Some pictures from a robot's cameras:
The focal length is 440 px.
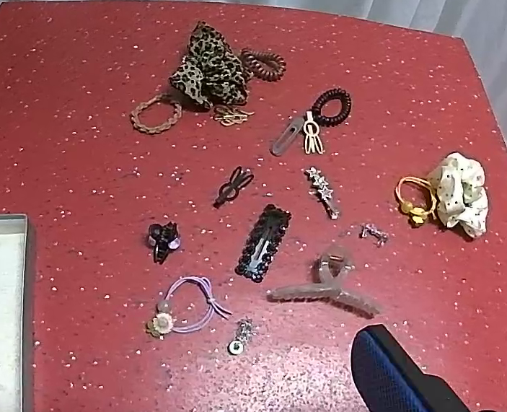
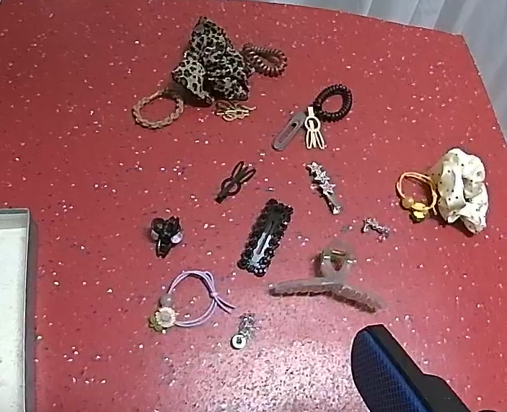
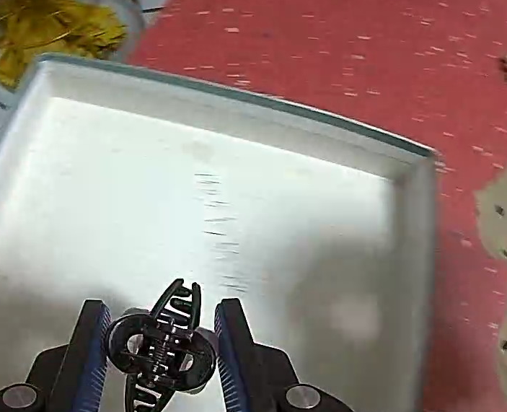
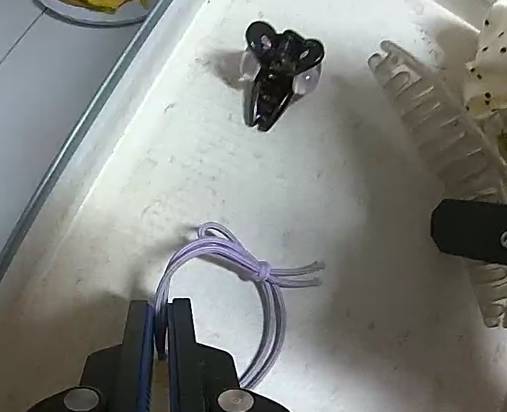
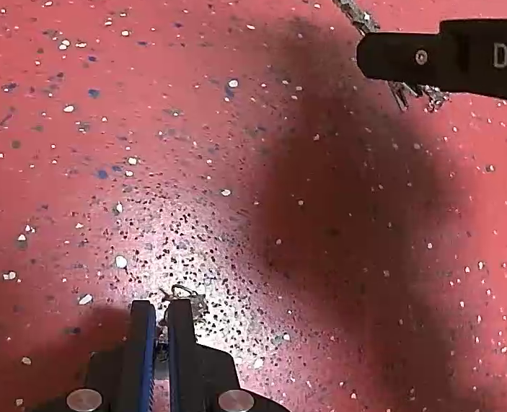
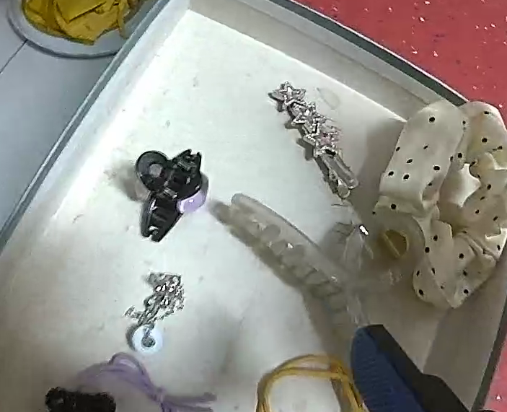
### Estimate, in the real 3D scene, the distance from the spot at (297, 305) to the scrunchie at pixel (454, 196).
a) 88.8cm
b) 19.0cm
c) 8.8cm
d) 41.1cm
c

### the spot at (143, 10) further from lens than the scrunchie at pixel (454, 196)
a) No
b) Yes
b

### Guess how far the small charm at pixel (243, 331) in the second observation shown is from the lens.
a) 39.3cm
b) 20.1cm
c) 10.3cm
a

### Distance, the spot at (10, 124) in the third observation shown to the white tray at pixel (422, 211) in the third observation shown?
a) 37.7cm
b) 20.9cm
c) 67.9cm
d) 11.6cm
b

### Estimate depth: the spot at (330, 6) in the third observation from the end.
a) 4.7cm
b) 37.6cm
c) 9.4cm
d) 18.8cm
d

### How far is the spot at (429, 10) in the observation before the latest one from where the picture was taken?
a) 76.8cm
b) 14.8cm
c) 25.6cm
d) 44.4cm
c

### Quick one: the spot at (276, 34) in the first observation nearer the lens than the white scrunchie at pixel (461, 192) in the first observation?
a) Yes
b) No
b

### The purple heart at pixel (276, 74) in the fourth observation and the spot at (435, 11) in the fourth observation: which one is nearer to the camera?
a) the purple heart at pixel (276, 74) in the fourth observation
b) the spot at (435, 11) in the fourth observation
a

